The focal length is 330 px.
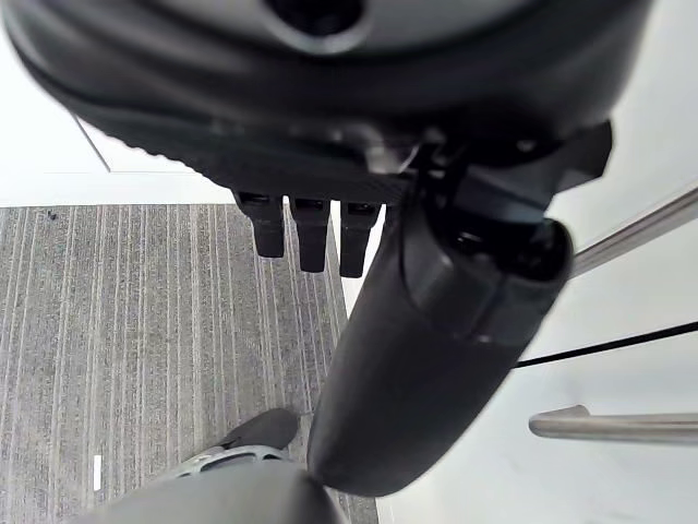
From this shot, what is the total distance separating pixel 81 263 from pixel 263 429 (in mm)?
459

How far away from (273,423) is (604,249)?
0.594m

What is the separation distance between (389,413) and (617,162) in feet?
0.385

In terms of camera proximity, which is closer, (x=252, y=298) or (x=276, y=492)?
(x=276, y=492)

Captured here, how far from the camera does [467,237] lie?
5.7 cm

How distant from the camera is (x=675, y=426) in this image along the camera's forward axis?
10.2cm

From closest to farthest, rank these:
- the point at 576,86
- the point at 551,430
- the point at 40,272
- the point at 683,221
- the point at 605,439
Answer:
the point at 576,86, the point at 683,221, the point at 605,439, the point at 551,430, the point at 40,272

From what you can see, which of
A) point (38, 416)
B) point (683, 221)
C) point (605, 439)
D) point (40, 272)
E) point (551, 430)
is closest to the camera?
point (683, 221)

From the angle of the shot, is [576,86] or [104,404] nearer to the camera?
[576,86]

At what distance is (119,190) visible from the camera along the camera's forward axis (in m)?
0.650

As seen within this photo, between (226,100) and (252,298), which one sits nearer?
(226,100)

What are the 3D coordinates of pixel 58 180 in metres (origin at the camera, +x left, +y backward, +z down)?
(0.552, -0.602, -0.168)

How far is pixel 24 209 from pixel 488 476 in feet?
2.879

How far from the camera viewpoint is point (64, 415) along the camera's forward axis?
0.544 m

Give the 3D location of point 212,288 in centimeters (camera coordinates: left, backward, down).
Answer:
(30.3, -66.7, 3.0)

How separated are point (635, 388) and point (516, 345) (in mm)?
96

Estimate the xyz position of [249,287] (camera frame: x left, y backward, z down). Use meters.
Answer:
(0.236, -0.688, 0.029)

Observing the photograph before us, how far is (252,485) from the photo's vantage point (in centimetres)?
10.4

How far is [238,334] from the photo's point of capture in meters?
0.651

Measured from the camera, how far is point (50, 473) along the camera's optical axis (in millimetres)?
515

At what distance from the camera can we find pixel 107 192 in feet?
2.132

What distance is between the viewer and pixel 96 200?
66.3 cm

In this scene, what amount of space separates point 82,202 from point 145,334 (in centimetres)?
30.1
